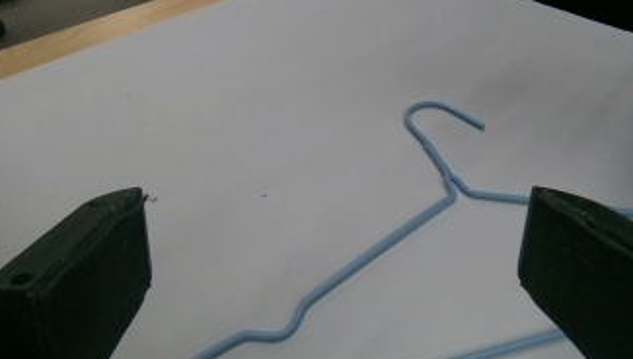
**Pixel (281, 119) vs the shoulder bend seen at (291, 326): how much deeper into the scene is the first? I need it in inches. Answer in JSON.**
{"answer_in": 4.6}

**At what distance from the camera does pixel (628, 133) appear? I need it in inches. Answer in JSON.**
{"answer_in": 13.6}

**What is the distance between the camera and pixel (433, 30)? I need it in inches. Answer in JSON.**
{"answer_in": 17.7}

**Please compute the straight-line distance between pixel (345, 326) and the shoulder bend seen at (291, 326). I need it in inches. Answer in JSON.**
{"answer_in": 1.1}

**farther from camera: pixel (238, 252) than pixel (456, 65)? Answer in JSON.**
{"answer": false}

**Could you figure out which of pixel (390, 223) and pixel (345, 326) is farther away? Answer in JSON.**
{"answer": "pixel (390, 223)"}

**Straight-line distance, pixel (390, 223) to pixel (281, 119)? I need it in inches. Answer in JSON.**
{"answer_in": 4.9}

